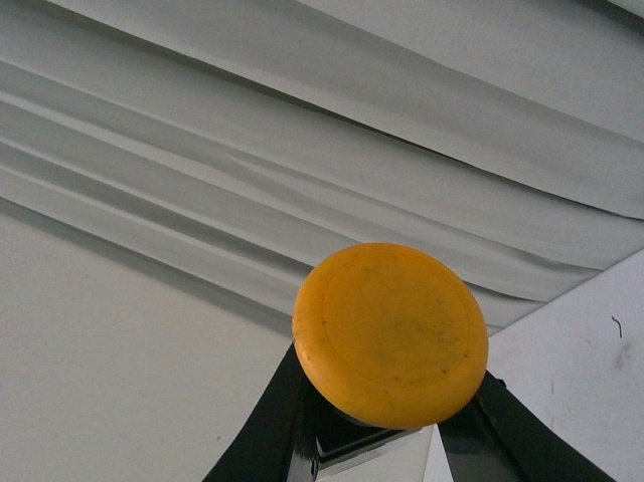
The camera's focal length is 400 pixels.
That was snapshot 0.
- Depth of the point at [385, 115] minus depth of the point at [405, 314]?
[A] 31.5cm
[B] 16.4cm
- A
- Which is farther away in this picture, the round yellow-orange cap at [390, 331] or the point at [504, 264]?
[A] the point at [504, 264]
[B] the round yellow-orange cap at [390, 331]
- A
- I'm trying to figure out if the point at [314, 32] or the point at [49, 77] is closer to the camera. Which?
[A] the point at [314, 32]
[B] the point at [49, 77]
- A
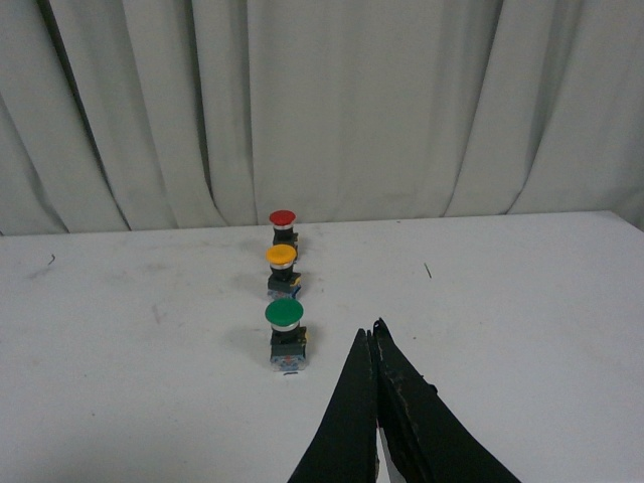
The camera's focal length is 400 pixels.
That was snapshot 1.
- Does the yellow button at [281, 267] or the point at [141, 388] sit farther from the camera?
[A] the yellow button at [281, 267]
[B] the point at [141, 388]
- A
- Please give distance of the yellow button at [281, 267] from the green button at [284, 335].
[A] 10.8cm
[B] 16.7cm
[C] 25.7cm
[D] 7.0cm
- A
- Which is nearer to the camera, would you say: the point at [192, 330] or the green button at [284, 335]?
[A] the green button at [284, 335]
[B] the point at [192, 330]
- A
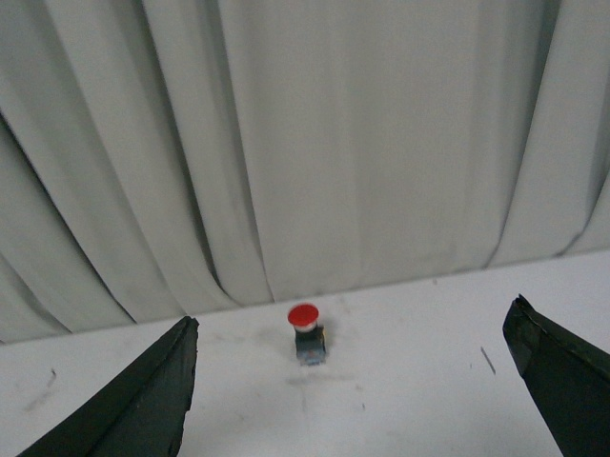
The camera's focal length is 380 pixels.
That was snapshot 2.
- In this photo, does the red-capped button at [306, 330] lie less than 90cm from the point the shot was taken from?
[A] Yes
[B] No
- A
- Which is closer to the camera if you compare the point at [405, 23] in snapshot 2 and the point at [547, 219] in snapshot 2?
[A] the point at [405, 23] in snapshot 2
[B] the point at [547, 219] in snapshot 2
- A
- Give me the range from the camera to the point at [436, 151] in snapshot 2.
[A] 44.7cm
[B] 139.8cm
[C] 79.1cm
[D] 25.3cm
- A
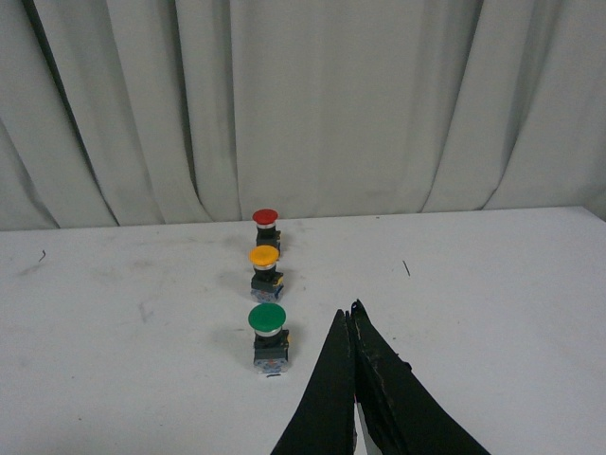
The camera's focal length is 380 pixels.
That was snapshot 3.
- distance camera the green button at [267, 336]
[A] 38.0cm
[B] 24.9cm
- A
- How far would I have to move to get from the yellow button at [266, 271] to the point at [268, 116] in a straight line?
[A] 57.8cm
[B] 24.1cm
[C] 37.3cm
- B
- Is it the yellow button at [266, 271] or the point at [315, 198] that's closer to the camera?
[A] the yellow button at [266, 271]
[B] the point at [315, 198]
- A
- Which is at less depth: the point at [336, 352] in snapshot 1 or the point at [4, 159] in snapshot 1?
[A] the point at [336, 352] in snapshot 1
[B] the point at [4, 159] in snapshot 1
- A
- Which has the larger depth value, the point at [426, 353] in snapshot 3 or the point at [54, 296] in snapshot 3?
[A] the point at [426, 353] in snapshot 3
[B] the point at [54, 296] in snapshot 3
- B
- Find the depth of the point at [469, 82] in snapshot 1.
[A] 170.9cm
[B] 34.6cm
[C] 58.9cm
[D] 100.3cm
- C
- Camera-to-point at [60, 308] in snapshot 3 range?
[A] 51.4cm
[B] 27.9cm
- A
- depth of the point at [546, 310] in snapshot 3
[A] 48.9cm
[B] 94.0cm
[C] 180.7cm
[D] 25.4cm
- A
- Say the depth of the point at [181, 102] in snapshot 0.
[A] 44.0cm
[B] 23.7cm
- A
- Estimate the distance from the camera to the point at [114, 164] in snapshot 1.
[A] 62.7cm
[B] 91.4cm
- A
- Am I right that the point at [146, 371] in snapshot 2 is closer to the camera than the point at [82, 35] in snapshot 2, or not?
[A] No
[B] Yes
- B
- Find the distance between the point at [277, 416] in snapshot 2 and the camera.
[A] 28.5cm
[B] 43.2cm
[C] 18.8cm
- B
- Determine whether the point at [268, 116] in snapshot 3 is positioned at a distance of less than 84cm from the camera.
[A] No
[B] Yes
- B
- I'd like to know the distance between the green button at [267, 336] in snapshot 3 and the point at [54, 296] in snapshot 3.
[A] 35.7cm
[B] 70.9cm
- A
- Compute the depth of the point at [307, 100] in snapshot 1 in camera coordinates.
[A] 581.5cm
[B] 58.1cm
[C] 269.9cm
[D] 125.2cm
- B
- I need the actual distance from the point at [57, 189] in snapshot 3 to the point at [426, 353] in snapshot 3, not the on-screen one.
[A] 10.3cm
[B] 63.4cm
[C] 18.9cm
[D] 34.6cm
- B
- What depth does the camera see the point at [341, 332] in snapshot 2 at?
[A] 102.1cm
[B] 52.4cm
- B
